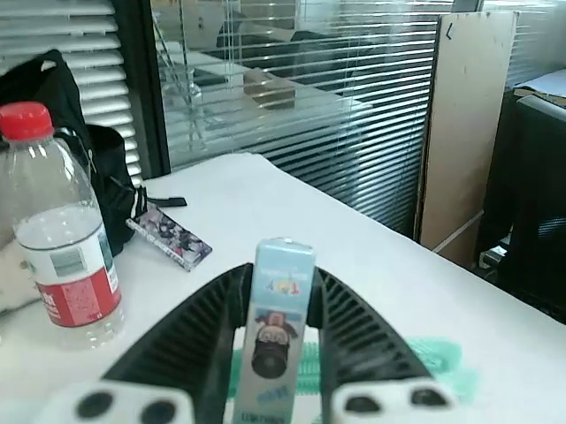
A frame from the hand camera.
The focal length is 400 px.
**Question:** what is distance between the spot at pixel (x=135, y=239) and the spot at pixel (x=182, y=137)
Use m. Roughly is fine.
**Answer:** It's about 0.31 m.

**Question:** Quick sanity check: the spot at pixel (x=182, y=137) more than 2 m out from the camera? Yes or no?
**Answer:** no

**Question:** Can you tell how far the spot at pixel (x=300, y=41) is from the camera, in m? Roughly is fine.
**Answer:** 0.81 m, roughly.

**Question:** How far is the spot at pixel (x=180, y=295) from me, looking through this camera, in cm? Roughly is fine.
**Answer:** 40 cm, roughly.

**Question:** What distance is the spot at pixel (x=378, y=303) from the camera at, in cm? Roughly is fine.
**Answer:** 40 cm from the camera.

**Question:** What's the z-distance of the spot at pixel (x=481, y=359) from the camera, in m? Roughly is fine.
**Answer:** I'd say 0.36 m.

